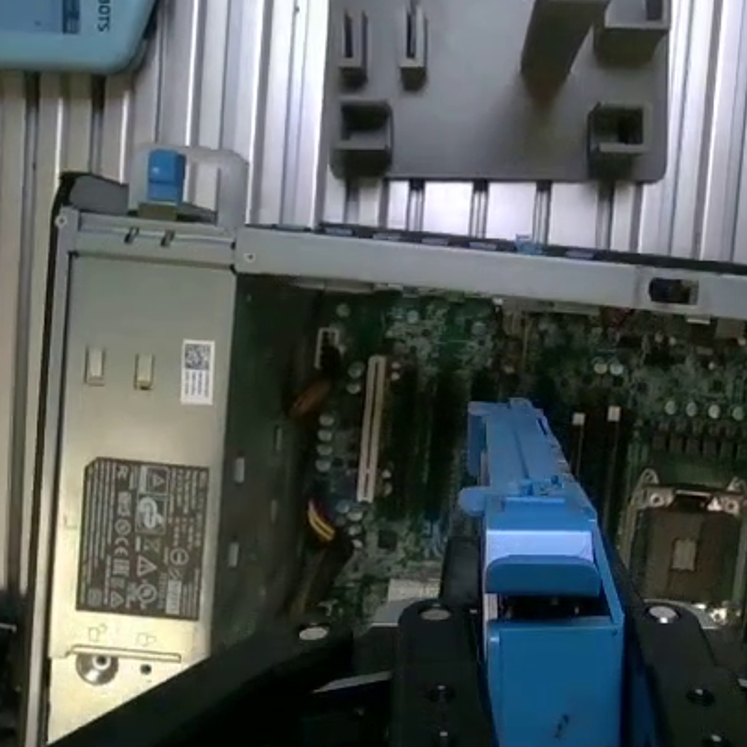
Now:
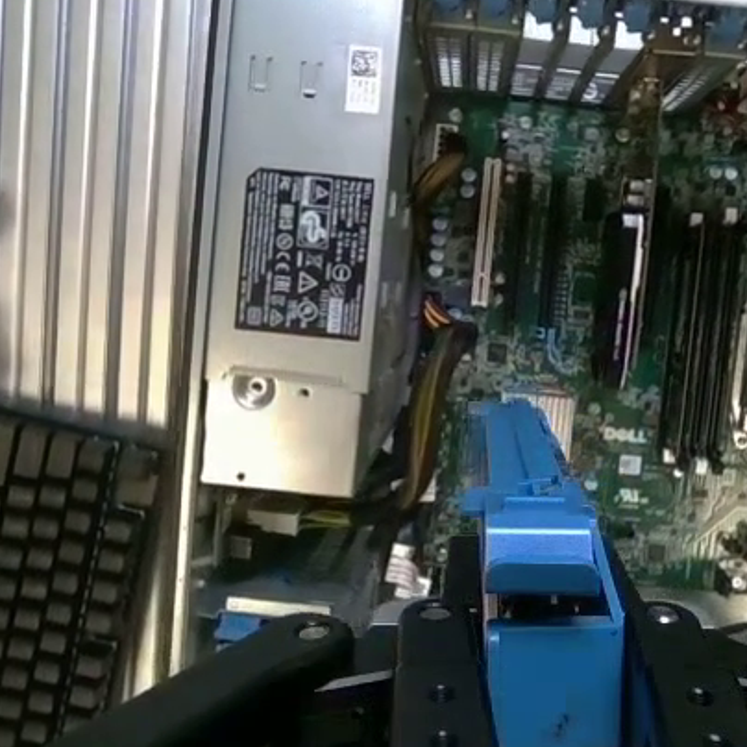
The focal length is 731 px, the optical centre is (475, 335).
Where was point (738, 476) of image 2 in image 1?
hidden
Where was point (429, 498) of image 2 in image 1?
hidden
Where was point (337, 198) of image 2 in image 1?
[173, 486]
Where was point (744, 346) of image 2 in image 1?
[631, 534]
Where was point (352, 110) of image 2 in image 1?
[187, 401]
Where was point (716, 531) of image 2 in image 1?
hidden
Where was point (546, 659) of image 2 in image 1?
moved
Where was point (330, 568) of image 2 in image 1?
out of view
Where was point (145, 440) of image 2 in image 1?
hidden
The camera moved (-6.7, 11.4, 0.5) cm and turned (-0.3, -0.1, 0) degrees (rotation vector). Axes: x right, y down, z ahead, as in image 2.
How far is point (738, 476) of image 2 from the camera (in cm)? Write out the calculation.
Match in image 1: hidden, so can't triangulate
Depth ~ 45.0 cm
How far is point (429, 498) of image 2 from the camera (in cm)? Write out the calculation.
Match in image 1: hidden, so can't triangulate
Depth ~ 39.4 cm
